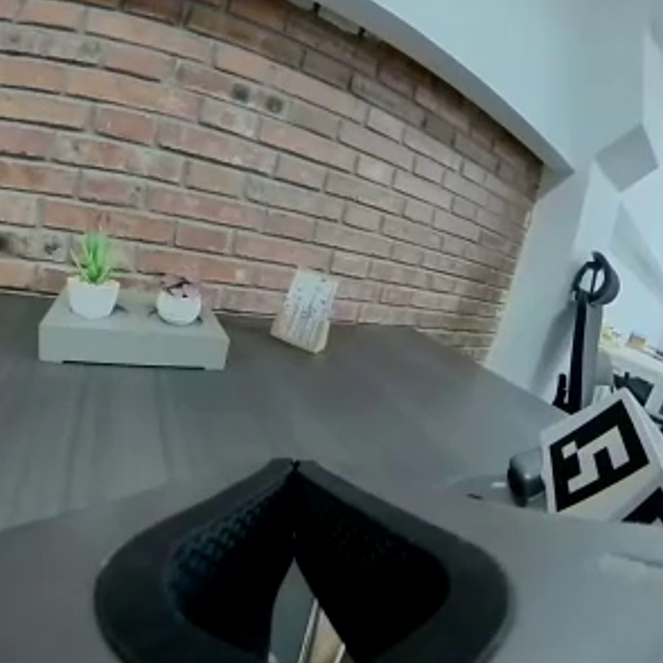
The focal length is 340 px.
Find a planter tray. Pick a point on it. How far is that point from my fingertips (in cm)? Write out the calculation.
Where the fingertips would meet: pixel (316, 460), depth: about 11.0 cm
Planter tray: pixel (134, 334), depth: about 40.5 cm
Forward = object depth - fingertip depth = 40.5 - 11.0 = 29.5 cm
Right of the fingertips: about -20.7 cm
Down from the fingertips: about -1.4 cm
Straight-line distance = sqrt(forward^2 + right^2 + down^2) = sqrt(29.5^2 + (-20.7)^2 + (-1.4)^2) = 36.1 cm
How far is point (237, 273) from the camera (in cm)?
70.0
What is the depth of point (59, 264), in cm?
54.6
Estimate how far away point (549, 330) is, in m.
1.030
